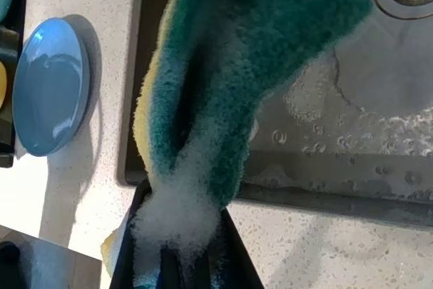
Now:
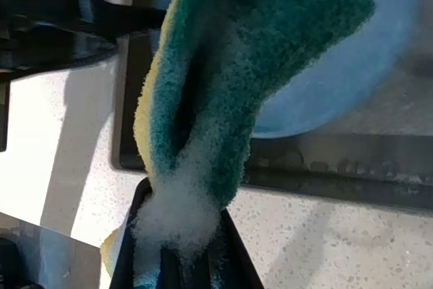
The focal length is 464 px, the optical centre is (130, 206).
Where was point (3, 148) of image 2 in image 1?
[9, 164]
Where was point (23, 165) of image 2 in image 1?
[26, 180]
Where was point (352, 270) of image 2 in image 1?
[349, 280]
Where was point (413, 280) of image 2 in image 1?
out of view
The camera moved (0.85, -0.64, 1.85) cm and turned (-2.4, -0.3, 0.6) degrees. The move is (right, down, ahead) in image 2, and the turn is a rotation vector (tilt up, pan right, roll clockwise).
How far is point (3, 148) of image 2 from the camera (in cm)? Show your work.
Match in image 1: (9, 164)
Lens distortion: small
Corrected for the turn = (9, 164) rotated by (2.4, 0.3, -0.6) degrees = (11, 146)
Parallax in x = 11 - 3 = 8 px, too small to triangulate
Depth ~ 80.3 cm
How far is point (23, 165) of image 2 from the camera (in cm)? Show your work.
Match in image 1: (26, 180)
Lens distortion: small
Corrected for the turn = (26, 180) rotated by (2.4, 0.3, -0.6) degrees = (28, 162)
Parallax in x = 28 - 23 = 5 px, too small to triangulate
Depth ~ 74.8 cm
